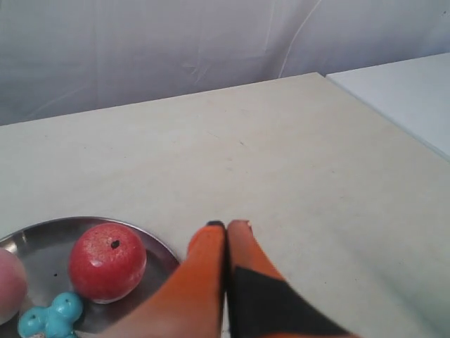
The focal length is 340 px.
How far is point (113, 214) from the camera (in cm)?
47.7
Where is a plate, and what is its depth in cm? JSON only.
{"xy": [43, 246], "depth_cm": 41.2}
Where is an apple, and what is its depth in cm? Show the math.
Position in the image: (108, 256)
Endpoints: (80, 236), (133, 289)
Apparent size = √((133 - 80)² + (289 - 236)²) = 75 px
Physical size ≈ 7.8 cm
Distance from the camera = focal length × physical size / apparent size = 340 × 7.8 / 75 = 35.4 cm
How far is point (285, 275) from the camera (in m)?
0.456
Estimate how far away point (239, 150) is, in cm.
64.9
